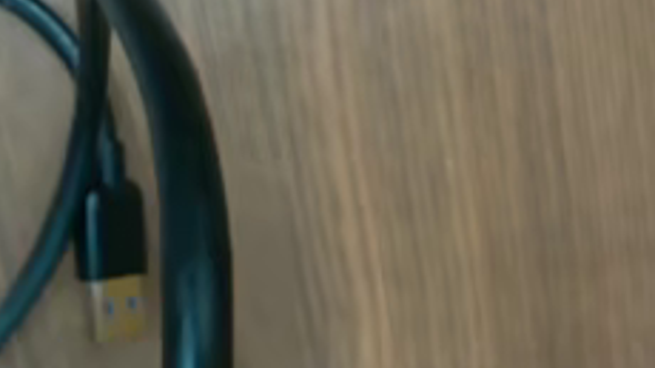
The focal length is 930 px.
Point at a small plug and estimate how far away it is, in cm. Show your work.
Location: (115, 235)
Edges: (111, 186), (111, 340)
Span in pixels = 340 − 186 = 154 px
Actual span ≈ 3.4 cm
Depth = focal length × actual span ÷ span in pixels = 930 × 3.4 ÷ 154 = 20.5 cm
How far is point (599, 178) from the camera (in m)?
0.21
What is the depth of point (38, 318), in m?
0.20
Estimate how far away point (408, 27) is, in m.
0.20
